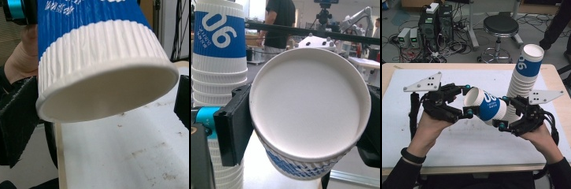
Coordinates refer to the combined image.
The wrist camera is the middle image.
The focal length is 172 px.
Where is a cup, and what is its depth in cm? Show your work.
Location: (310, 114)
Opposite edges: (264, 65), (347, 151)
Size in the image = √((347 − 264)² + (151 − 65)²) = 120 px
Physical size ≈ 6.3 cm
Depth = focal length × physical size ÷ size in the image = 172 × 6.3 ÷ 120 = 9.0 cm
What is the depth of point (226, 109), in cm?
7.9
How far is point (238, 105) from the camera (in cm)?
8.2
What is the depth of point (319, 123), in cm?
9.1
